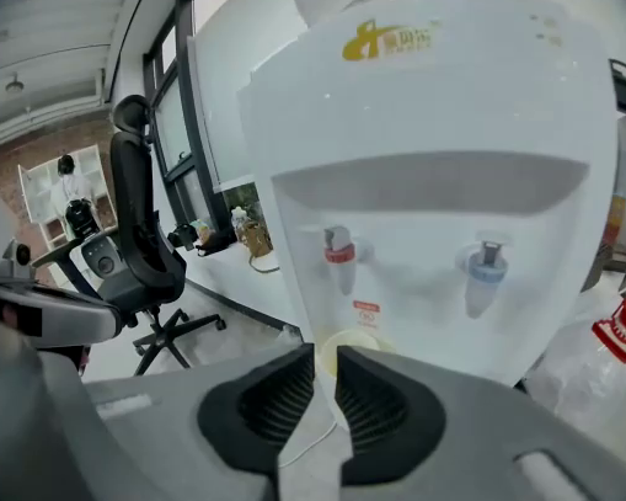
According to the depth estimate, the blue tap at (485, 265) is 87 millimeters from the camera.
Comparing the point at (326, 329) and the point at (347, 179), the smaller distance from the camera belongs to the point at (347, 179).
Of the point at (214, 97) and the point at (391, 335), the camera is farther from the point at (214, 97).
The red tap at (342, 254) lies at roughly 147 millimeters from the camera.
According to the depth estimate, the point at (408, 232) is 155 millimeters from the camera.
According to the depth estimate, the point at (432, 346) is 186 millimeters from the camera.
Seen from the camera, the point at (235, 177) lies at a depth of 1168 millimeters.
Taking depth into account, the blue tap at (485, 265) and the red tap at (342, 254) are 101 millimeters apart.
